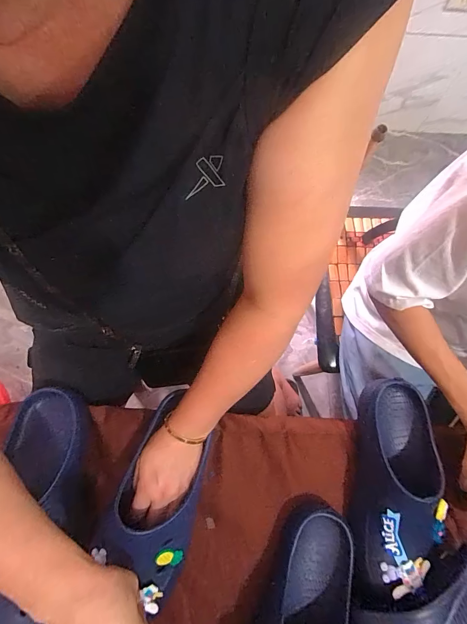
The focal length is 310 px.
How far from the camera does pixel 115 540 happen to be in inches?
14.37

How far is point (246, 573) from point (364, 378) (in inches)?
15.08

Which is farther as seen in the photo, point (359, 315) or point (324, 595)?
point (359, 315)

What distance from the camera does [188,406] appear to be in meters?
0.39

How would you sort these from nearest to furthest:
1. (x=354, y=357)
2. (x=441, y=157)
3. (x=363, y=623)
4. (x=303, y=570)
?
1. (x=363, y=623)
2. (x=303, y=570)
3. (x=354, y=357)
4. (x=441, y=157)

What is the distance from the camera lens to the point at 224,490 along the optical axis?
0.46 metres

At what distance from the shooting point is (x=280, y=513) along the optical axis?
1.455 feet

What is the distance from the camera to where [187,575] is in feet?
1.38

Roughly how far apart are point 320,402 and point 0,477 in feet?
3.23

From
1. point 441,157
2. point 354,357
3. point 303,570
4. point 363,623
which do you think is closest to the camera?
point 363,623

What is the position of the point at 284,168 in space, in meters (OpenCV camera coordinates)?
(0.033, -0.094, 0.205)

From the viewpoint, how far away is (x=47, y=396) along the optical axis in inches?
17.63

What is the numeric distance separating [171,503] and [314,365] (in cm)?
80.3

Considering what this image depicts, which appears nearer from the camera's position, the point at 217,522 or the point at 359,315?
the point at 217,522

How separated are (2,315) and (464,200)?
1338 mm

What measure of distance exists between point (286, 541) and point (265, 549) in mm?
33

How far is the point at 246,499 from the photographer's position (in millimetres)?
452

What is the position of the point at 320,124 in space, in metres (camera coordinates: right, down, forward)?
(0.051, -0.109, 0.183)

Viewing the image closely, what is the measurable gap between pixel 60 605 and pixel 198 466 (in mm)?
184

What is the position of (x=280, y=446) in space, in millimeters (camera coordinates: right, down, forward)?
(71, 199, 465)

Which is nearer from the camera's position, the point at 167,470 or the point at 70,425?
the point at 167,470

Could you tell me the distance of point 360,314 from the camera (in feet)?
2.13

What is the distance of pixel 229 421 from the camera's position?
48.6cm
